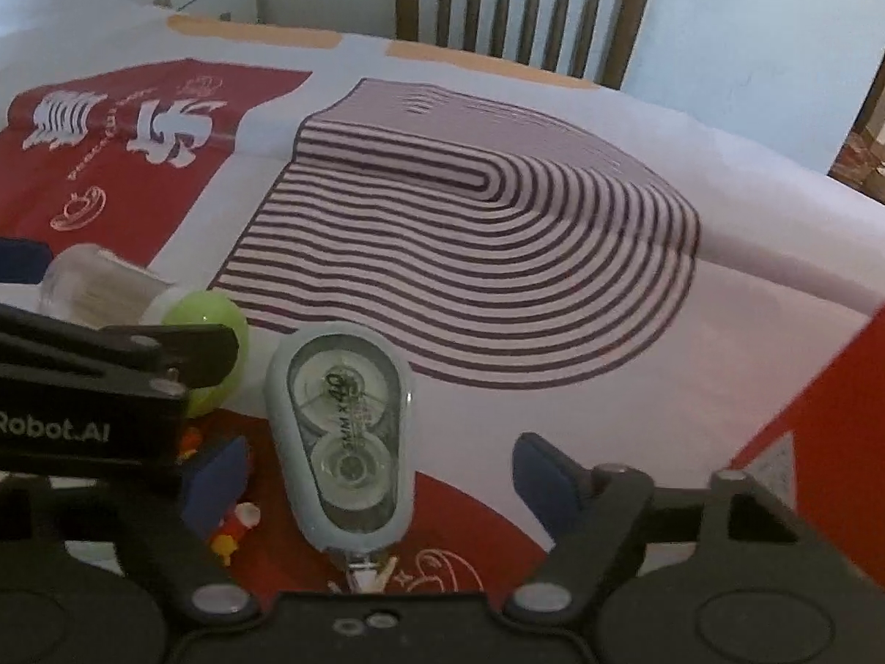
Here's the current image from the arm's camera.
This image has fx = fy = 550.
**Before I pick it up, is the grey correction tape dispenser near <348, 445> wider than 0.9 in?
(A) No
(B) Yes**
B

**Could you estimate how far the red cardboard box near <835, 393> is from the camera?
(A) 10.9 in
(B) 7.2 in
(C) 16.6 in
(D) 4.7 in**
D

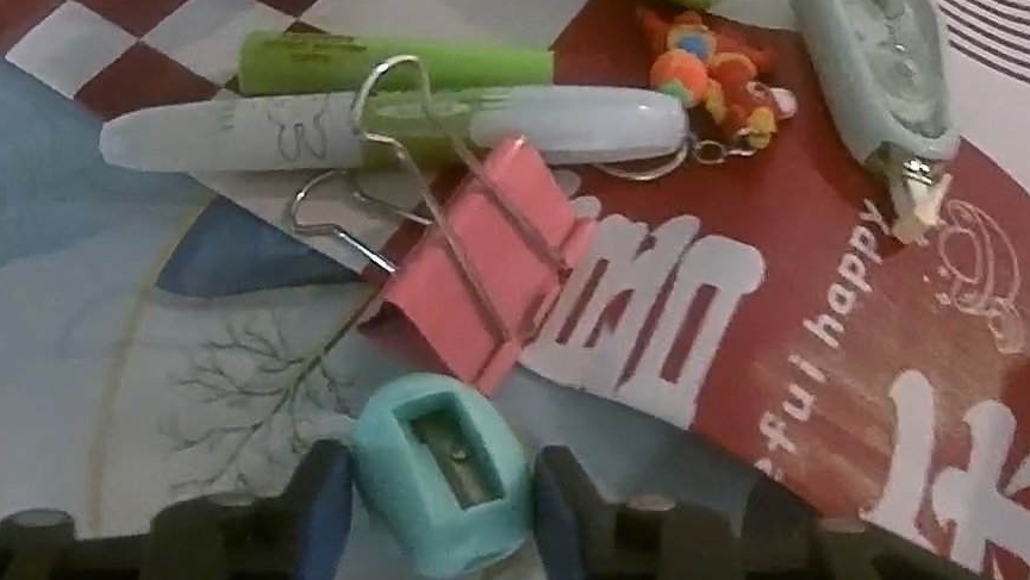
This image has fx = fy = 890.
**Before I pick it up, is the teal pencil sharpener near <444, 493> wider than 2.1 in?
(A) Yes
(B) No**
B

**Could you estimate how far the pink binder clip near <489, 264> is from the camera?
(A) 12.0 in
(B) 20.0 in
(C) 33.2 in
(D) 7.3 in**
D

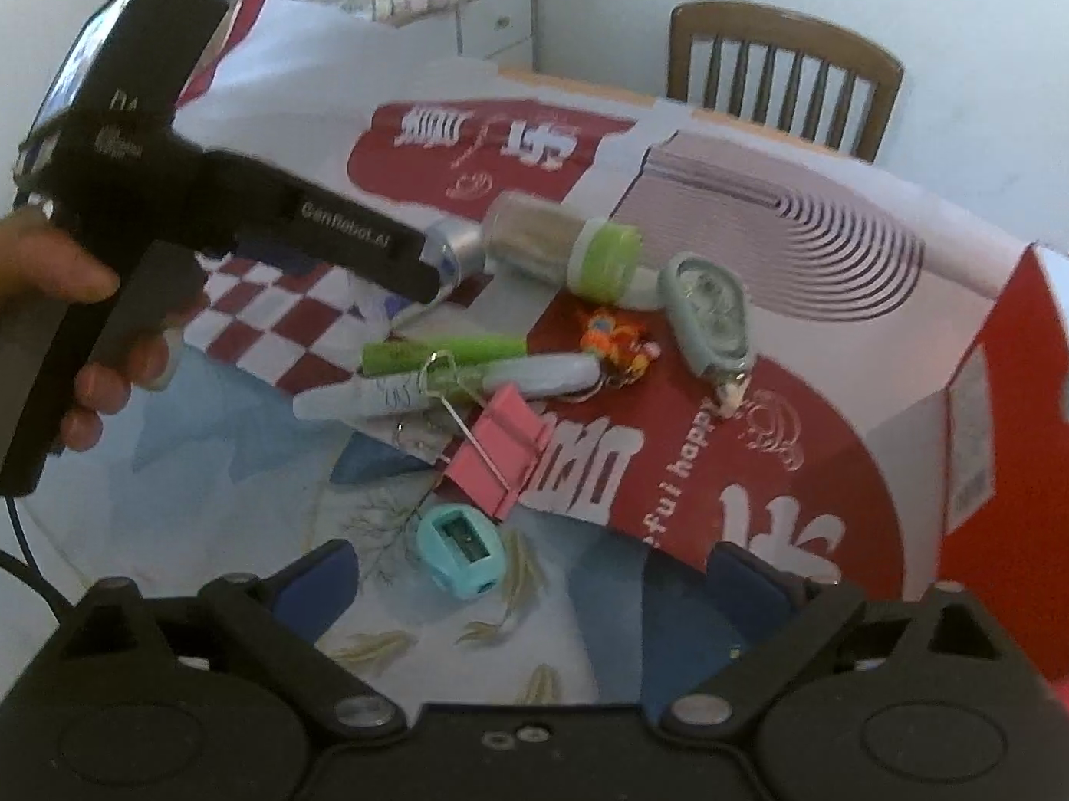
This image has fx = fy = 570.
**Before I pick it up, is the teal sharpener near <463, 553> wider than 1.9 in?
(A) No
(B) Yes**
A

**Could you estimate how far the white pen near <455, 385> is from the camera?
(A) 9.9 in
(B) 19.0 in
(C) 69.8 in
(D) 36.4 in**
A

